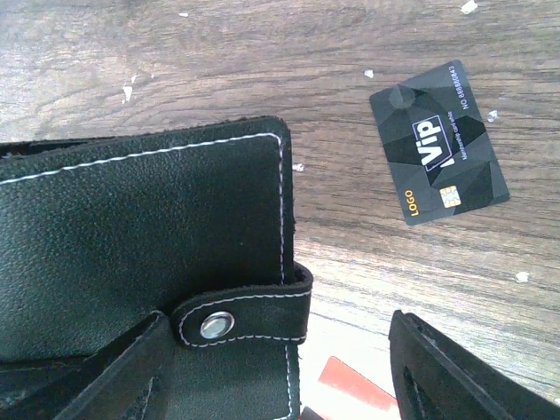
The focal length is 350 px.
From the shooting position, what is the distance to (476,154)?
0.189m

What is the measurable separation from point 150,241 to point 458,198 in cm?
17.1

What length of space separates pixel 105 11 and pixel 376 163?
0.329m

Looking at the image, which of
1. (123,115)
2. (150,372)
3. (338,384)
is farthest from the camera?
(123,115)

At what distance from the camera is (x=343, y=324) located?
0.212 meters

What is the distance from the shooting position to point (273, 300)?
9.1 centimetres

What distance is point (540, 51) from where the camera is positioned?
0.180 metres

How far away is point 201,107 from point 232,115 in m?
0.033

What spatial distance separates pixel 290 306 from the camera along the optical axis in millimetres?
93

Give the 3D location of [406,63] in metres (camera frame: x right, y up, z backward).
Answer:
(0.077, 0.089, -0.210)

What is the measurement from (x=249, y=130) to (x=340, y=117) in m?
0.167

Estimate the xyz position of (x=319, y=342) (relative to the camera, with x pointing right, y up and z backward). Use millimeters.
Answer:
(25, -83, -218)

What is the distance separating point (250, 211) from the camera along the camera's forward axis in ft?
0.257

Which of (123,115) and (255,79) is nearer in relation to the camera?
(255,79)

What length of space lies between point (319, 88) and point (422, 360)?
196 mm

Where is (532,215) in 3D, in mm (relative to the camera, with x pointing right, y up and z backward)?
(128, -3, -175)

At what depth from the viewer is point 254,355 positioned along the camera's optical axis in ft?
0.333

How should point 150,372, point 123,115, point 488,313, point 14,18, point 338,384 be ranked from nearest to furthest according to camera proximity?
point 150,372
point 488,313
point 338,384
point 123,115
point 14,18

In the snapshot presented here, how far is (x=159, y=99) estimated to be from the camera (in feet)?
0.994

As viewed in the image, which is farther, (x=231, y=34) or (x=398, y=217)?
(x=231, y=34)

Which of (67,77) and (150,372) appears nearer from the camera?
(150,372)

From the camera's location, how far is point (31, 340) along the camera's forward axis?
81 millimetres

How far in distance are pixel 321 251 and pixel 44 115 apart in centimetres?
35.8
